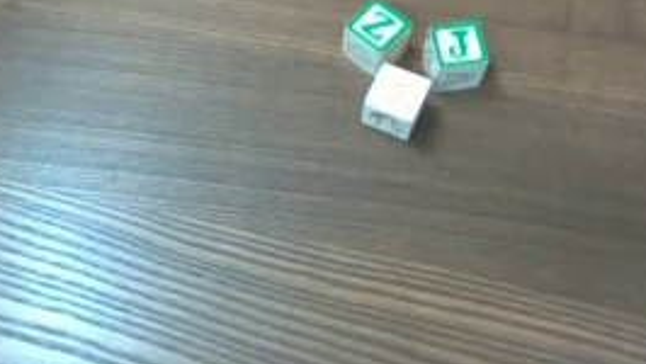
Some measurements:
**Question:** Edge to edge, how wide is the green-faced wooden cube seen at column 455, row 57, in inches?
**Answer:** 1.5 in

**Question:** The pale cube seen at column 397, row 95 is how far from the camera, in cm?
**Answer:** 45.4 cm

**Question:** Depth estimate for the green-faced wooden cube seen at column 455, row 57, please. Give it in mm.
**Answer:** 461 mm

